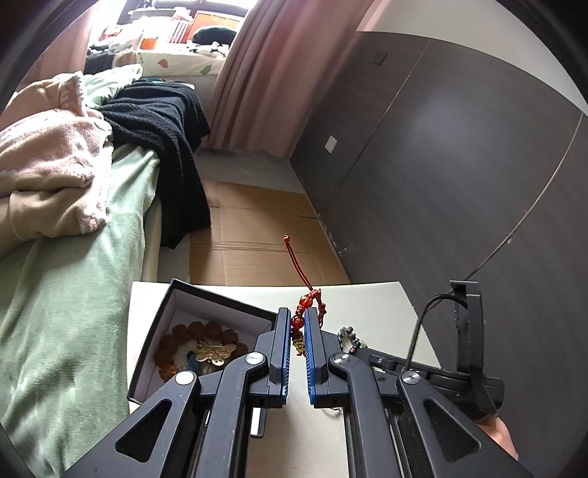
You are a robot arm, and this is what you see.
point (327, 234) camera depth: 1204 mm
point (296, 74) depth estimate: 1058 mm
nearer to lens (point (487, 245) / point (241, 249)): point (487, 245)
closest to lens, point (234, 123) or point (249, 321): point (249, 321)
point (483, 196) depth (from camera): 493 mm
d(point (483, 196), point (327, 234)): 816 mm
point (241, 249) to point (249, 321) straight line: 729 mm
true distance point (234, 123) to point (296, 74): 504 mm
